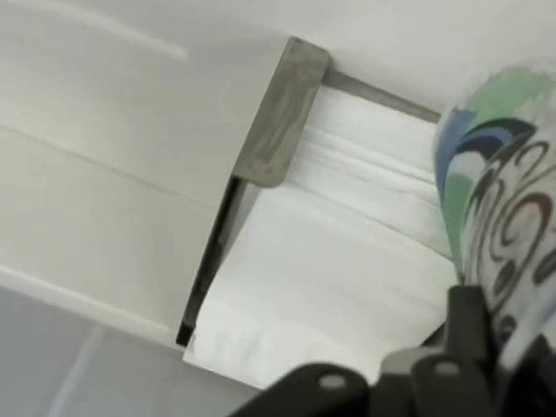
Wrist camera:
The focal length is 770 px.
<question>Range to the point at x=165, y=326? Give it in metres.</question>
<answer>around 0.495 metres</answer>
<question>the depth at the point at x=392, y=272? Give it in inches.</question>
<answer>around 16.2 inches</answer>
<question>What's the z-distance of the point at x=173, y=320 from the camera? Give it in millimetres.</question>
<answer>around 497 millimetres</answer>
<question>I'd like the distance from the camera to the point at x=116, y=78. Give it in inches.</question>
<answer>around 19.5 inches</answer>
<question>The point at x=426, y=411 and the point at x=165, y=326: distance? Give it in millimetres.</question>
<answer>around 397 millimetres</answer>
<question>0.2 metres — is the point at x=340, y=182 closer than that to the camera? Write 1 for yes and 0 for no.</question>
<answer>0</answer>
